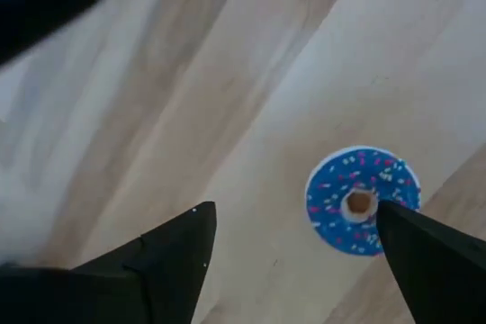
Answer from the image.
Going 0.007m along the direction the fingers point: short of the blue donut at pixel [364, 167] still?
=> Yes.
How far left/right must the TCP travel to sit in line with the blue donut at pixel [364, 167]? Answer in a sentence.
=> The lateral shift required before the jaws line up with the blue donut at pixel [364, 167] is 28mm to the right.
